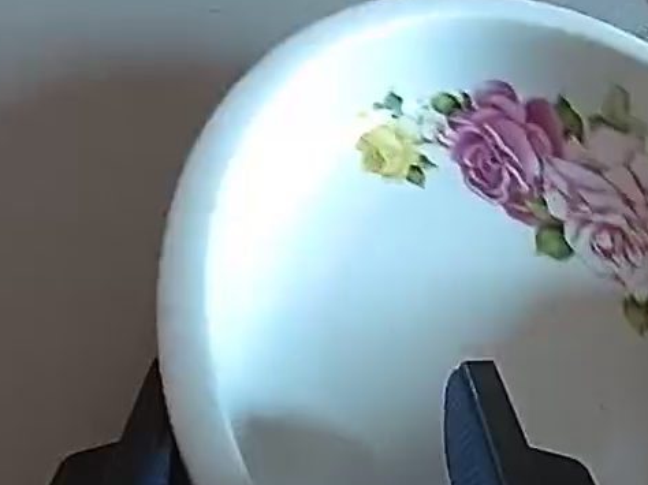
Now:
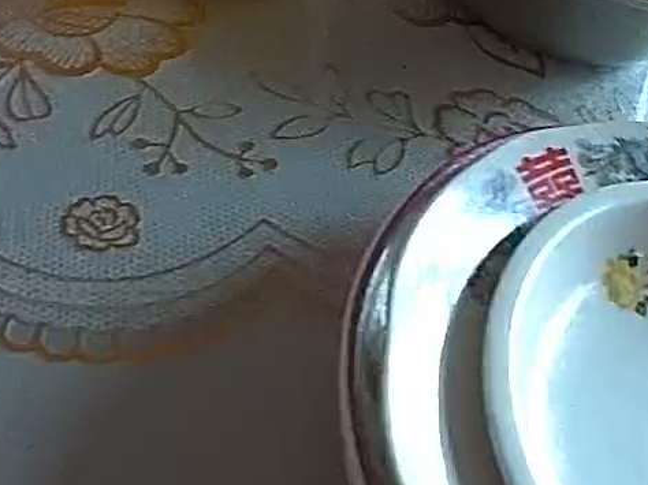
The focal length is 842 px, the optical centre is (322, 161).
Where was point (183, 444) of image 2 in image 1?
out of view
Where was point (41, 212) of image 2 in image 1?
out of view
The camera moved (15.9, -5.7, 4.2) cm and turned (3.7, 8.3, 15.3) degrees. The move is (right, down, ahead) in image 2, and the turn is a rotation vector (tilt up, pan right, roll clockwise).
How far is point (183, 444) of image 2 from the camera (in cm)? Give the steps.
Match in image 1: out of view, so can't triangulate
Depth ≈ 18.2 cm
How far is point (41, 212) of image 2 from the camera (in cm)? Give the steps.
Match in image 1: out of view, so can't triangulate
Depth ≈ 22.0 cm
